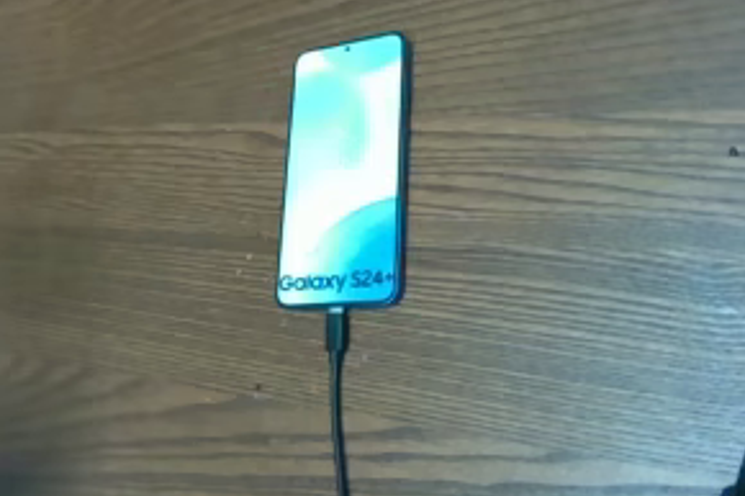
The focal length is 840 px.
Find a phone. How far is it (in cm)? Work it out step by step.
Pixel: (348, 114)
Edge pixels: (340, 303), (347, 41)
Size in pixels = √((347 − 340)² + (303 − 41)²) = 262 px
Actual size ≈ 15.7 cm
Distance from the camera = focal length × actual size / size in pixels = 840 × 15.7 / 262 = 50.3 cm
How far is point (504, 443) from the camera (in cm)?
38.8
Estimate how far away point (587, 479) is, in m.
0.367
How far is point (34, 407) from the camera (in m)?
0.542
